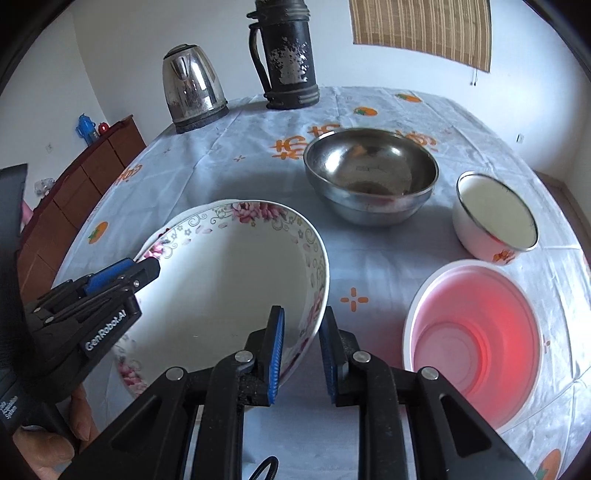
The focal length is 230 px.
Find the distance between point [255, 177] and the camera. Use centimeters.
29 cm
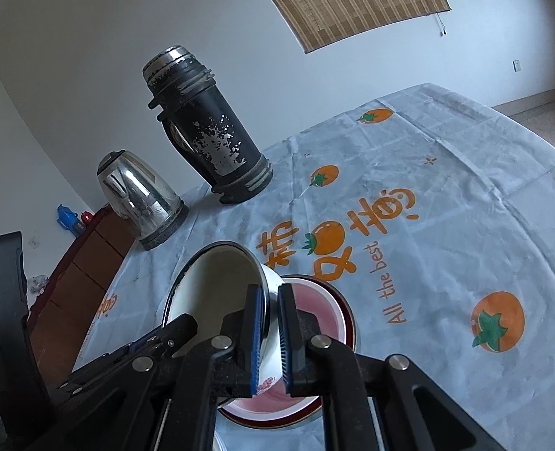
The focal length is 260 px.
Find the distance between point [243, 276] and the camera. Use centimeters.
16 cm
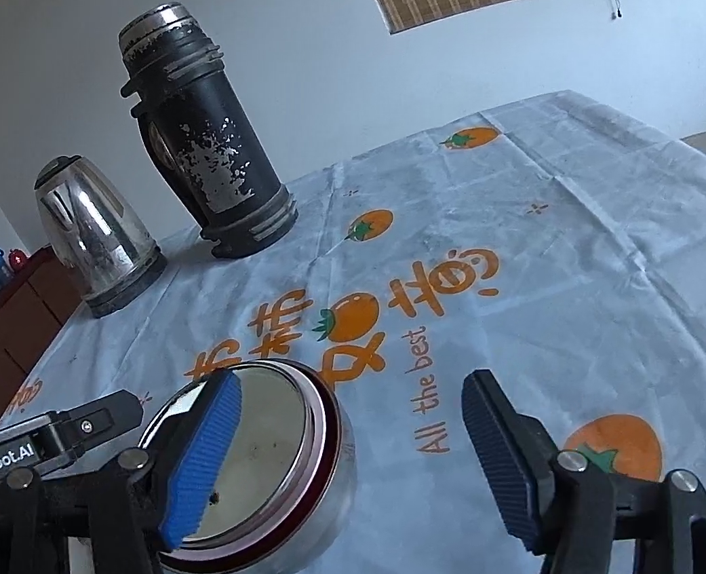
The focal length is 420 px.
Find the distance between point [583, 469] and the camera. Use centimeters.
7 cm
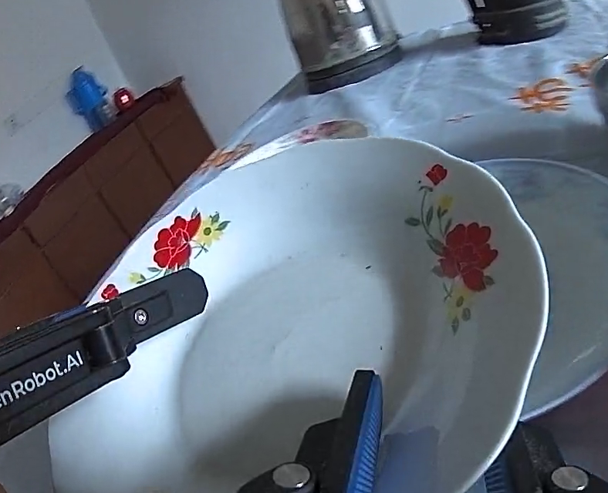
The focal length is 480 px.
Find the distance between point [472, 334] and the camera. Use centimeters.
11 cm
